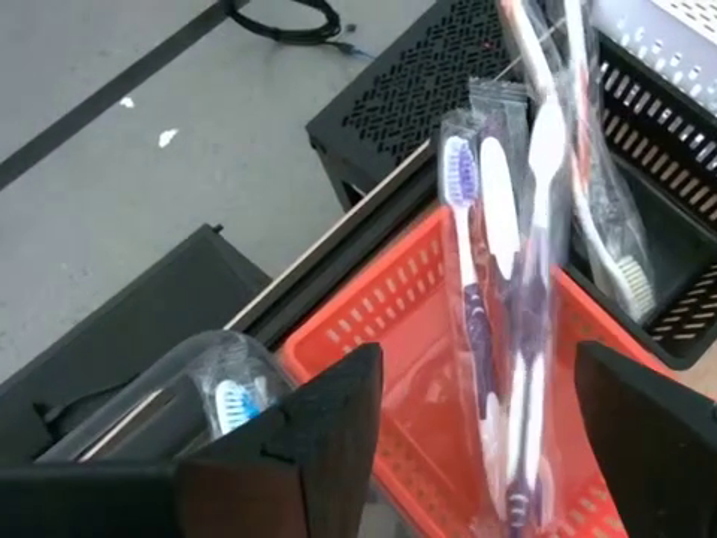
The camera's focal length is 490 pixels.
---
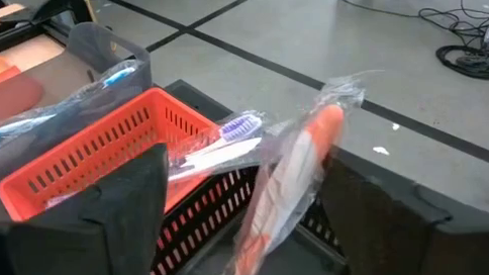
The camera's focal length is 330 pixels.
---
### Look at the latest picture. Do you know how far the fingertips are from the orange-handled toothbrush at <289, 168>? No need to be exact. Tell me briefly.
2 centimeters, roughly.

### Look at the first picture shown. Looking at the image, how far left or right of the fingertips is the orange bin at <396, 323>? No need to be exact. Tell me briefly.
3 centimeters to the left.

